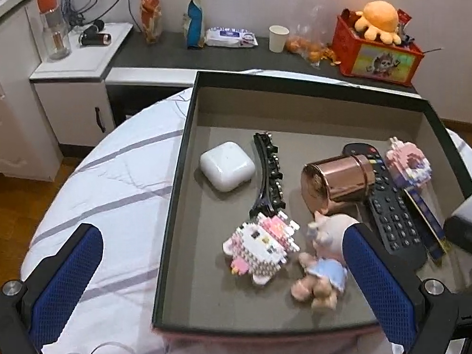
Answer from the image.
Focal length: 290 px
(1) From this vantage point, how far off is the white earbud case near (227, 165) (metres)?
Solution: 0.249m
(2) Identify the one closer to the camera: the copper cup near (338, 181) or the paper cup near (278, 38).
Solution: The copper cup
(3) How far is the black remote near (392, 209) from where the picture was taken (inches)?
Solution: 8.8in
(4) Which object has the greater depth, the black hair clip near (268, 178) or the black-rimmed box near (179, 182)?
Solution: The black hair clip
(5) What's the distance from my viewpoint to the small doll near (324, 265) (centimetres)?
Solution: 18.4cm
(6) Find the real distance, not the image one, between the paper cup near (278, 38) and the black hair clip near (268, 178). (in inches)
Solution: 34.7in
